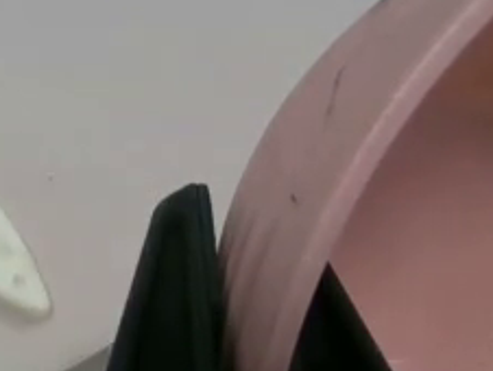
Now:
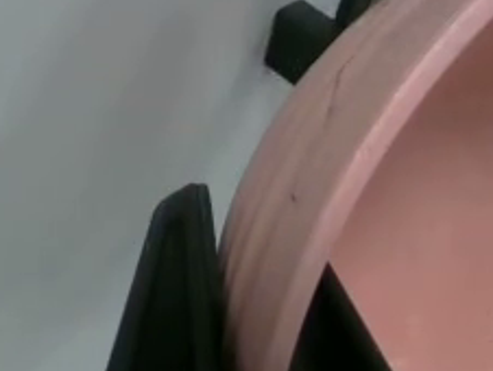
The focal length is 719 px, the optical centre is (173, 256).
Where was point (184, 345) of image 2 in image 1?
on the gripper
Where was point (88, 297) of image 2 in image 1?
out of view
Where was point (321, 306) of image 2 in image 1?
on the gripper
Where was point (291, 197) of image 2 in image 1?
on the gripper
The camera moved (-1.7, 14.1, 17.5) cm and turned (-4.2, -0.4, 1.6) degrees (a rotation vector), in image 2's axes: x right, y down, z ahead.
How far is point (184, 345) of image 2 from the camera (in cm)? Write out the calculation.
In image 1: it moves with the camera, so can't triangulate
Estimated depth ~ 9.0 cm
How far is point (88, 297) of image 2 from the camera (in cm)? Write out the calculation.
In image 1: out of view, so can't triangulate
Estimated depth ~ 27.0 cm
